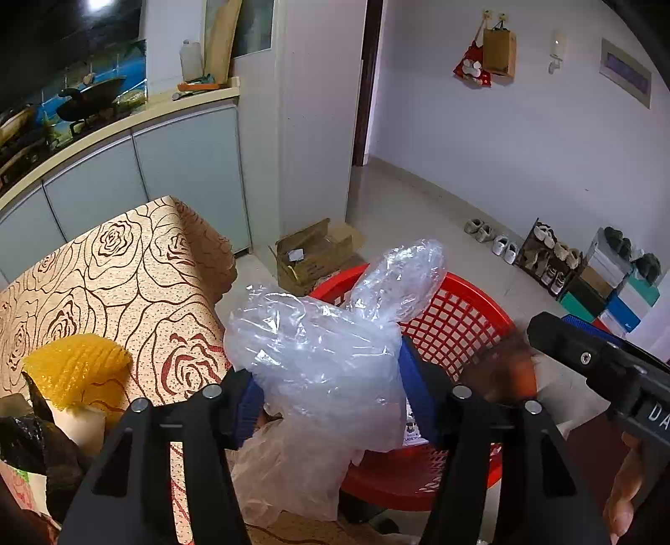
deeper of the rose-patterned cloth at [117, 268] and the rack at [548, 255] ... rack
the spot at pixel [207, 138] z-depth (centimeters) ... 72
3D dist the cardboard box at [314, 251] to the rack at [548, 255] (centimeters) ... 136
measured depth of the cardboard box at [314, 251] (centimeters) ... 92
